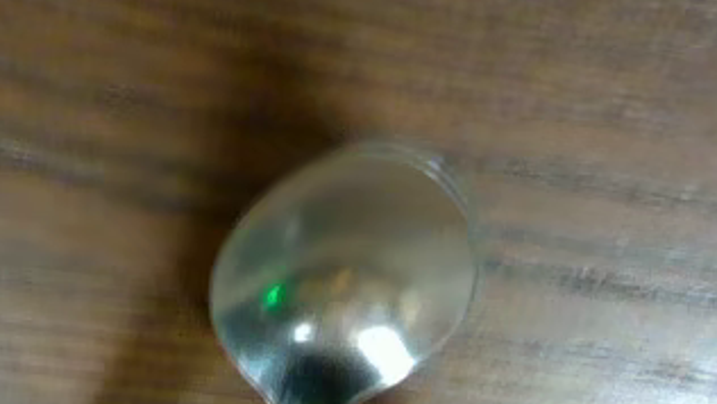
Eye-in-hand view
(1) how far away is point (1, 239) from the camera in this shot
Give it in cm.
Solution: Maybe 8.1 centimeters.
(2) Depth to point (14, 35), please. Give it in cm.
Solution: Its depth is about 7.5 centimeters.
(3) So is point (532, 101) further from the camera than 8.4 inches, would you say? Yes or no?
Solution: no
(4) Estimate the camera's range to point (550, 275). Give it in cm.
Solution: I'd say 9.2 centimeters.
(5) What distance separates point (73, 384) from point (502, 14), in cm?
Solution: My estimate is 6.6 centimeters.
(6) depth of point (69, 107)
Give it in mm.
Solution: That's 78 millimeters.
